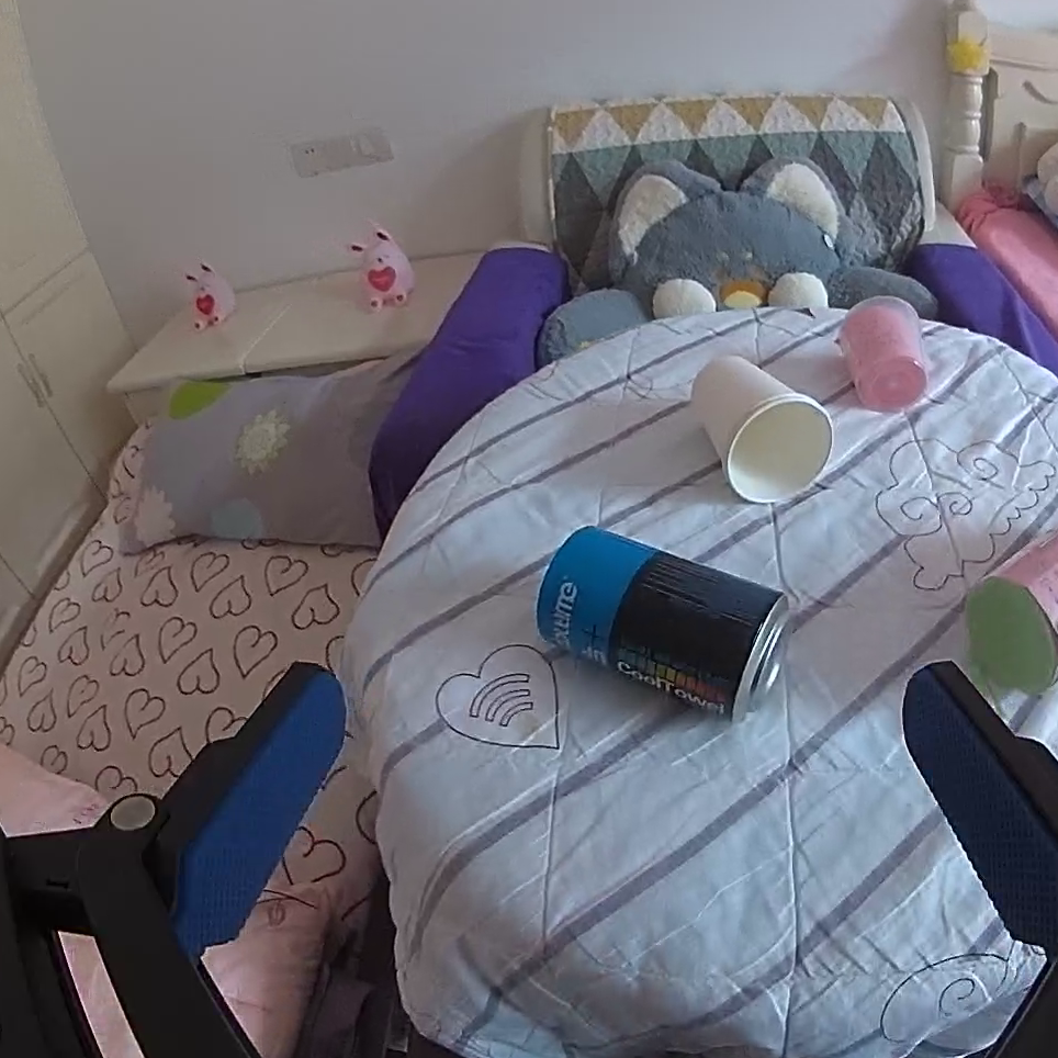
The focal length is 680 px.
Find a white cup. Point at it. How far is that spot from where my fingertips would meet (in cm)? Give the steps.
Where the fingertips would meet: pixel (617, 650), depth ≈ 13.1 cm
White cup: pixel (772, 437), depth ≈ 41.7 cm
Forward = object depth − fingertip depth = 41.7 − 13.1 = 28.6 cm
Right of the fingertips ≈ 9.6 cm
Down from the fingertips ≈ -5.8 cm
Total distance = √(forward² + right² + down²) = √(28.6² + 9.6² + (-5.8)²) = 30.7 cm
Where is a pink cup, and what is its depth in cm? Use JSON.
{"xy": [881, 333], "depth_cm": 47.1}
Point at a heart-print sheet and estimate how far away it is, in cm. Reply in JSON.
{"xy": [143, 660], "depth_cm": 91.3}
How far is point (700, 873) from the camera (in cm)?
25.8
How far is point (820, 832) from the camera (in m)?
0.264
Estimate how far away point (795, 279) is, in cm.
100.9
